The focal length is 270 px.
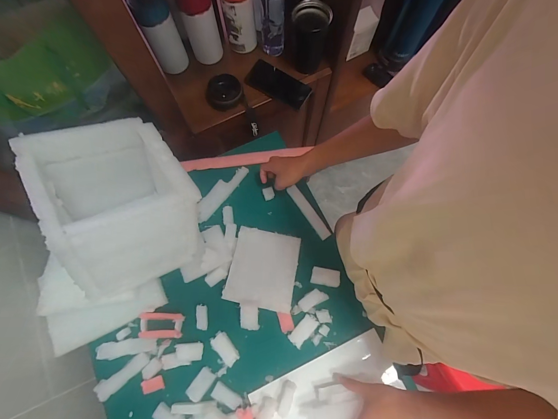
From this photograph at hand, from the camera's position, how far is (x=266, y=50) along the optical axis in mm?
737

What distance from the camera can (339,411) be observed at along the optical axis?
516 millimetres

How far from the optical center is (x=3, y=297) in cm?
56.1

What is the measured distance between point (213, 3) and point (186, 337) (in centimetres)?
74.0

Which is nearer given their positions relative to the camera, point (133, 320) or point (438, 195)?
point (438, 195)

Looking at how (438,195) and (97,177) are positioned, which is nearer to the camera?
(438,195)

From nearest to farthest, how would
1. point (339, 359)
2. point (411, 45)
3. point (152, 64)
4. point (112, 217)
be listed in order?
1. point (112, 217)
2. point (152, 64)
3. point (339, 359)
4. point (411, 45)

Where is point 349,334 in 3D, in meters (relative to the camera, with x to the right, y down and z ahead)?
(0.153, 0.272, 0.596)

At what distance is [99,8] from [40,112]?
0.296 metres

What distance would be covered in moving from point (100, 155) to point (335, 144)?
427mm

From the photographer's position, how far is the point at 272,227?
666 mm

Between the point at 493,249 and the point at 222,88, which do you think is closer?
the point at 493,249

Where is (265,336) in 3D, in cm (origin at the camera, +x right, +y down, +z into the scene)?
(-3.1, 27.8, 59.9)

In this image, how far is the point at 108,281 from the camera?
499 millimetres

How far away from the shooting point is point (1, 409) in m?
0.481

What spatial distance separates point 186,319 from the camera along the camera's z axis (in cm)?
60.5

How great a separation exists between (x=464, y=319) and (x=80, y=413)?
0.724m

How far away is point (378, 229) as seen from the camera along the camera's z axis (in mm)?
363

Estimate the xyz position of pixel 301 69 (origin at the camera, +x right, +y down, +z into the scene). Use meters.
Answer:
(0.059, -0.364, 0.712)

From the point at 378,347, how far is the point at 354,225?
0.983ft

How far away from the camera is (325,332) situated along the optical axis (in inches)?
23.29

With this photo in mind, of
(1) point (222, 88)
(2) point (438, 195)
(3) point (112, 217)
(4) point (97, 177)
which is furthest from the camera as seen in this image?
(1) point (222, 88)

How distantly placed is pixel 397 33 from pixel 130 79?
0.809 meters
